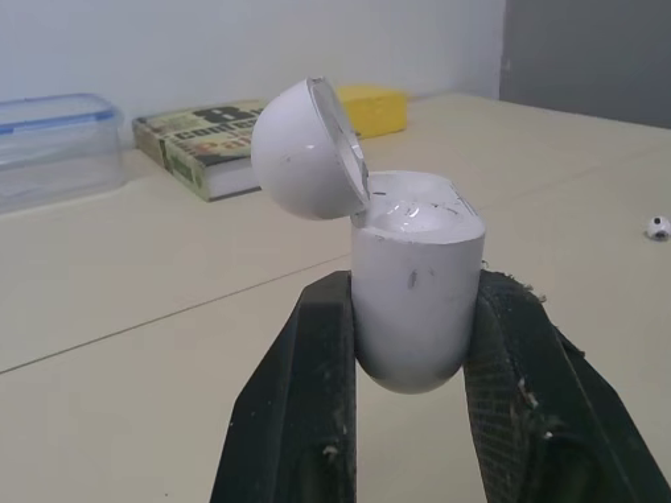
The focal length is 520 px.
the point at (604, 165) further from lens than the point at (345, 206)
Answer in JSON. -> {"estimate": true}
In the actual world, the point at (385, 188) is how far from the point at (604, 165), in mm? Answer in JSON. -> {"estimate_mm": 498}
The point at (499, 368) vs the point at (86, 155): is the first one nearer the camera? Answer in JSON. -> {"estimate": true}
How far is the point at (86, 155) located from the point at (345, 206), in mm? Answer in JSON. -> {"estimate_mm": 463}
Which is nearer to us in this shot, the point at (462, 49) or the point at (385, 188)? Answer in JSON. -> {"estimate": "point at (385, 188)"}
